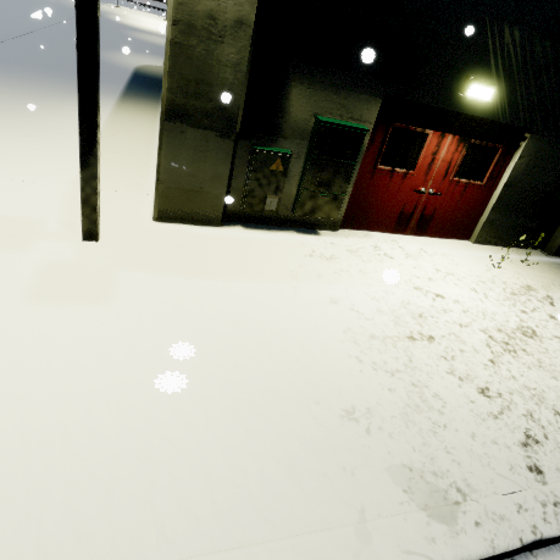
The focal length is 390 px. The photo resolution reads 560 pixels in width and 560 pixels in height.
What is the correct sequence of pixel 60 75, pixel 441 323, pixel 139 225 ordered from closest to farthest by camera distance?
pixel 441 323 < pixel 139 225 < pixel 60 75

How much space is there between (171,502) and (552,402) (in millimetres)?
4136

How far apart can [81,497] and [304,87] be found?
4.90m

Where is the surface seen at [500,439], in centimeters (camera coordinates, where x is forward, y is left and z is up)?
(383, -217, -154)

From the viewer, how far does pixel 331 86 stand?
16.8ft

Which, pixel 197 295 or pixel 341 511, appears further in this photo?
pixel 197 295

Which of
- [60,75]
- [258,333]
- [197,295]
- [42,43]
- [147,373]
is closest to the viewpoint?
[147,373]

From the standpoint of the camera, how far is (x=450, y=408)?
4037 mm

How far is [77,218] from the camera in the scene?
536cm

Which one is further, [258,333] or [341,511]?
[258,333]

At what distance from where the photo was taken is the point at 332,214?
6.22 meters

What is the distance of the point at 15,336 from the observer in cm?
370

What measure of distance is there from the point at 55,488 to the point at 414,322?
3.98 meters

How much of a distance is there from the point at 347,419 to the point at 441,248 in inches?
180

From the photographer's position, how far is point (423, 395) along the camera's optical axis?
409 centimetres

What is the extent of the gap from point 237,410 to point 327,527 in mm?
1113

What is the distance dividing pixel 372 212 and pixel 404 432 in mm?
4040

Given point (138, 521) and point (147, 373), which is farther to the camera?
point (147, 373)

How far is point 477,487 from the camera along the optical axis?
11.1 feet

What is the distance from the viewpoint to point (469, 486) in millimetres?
3388

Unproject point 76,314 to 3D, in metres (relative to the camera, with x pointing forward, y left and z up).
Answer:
(4.05, 1.96, -0.30)

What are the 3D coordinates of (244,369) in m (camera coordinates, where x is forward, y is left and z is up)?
(3.92, 0.32, -0.83)

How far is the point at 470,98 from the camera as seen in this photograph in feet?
18.4
